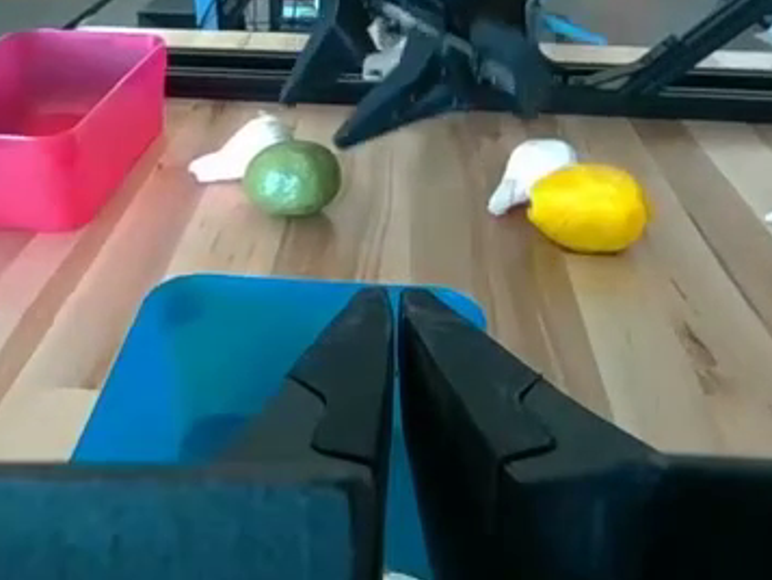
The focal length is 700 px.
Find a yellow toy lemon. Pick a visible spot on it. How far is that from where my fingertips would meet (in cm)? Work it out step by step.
Where the fingertips would meet: pixel (400, 325), depth ≈ 11.0 cm
Yellow toy lemon: pixel (587, 211), depth ≈ 38.8 cm
Ahead = object depth - fingertip depth = 38.8 - 11.0 = 27.8 cm
Right of the fingertips ≈ 12.9 cm
Down from the fingertips ≈ -1.4 cm
Distance = √(ahead² + right² + down²) = √(27.8² + 12.9² + (-1.4)²) = 30.7 cm
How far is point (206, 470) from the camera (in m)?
0.035
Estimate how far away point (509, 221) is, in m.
0.434
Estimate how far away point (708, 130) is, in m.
0.548
